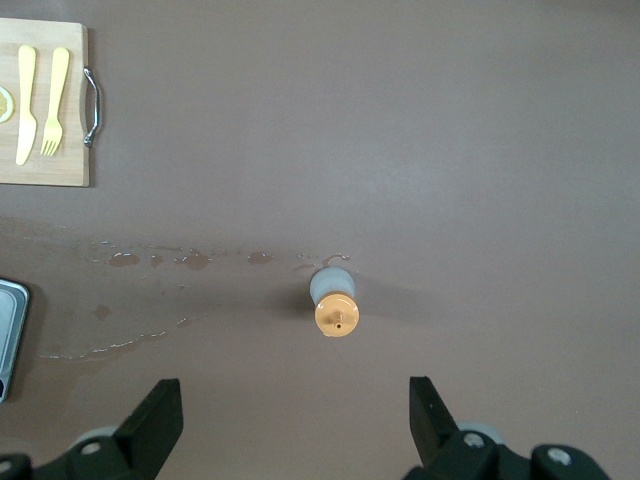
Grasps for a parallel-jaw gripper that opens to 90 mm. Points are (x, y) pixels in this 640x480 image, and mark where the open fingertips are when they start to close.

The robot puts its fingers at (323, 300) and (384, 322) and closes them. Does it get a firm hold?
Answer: No

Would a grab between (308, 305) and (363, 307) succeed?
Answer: Yes

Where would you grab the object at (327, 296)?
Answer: [[307, 314], [364, 304]]

